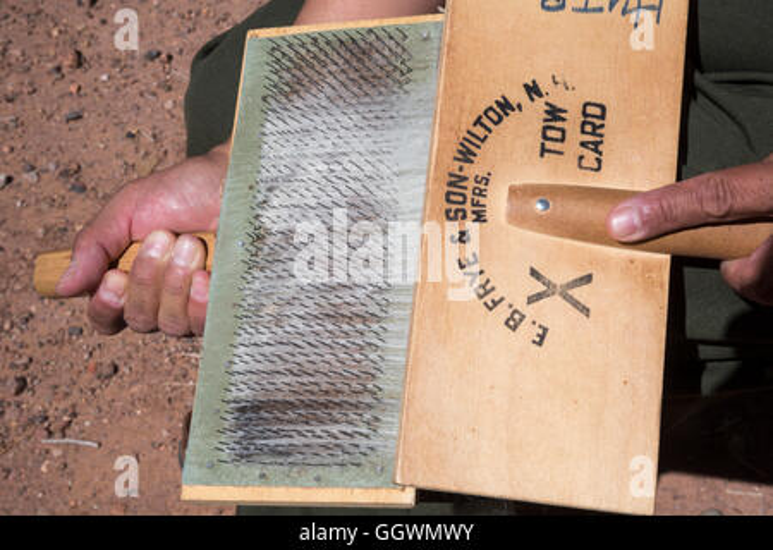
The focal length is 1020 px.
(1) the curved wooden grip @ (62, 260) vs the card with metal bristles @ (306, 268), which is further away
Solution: Looks like the curved wooden grip.
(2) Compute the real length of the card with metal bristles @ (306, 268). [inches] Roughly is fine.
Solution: Around 8 inches, longest side.
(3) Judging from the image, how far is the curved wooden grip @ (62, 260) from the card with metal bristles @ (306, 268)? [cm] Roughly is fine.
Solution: My estimate is 15 centimeters.
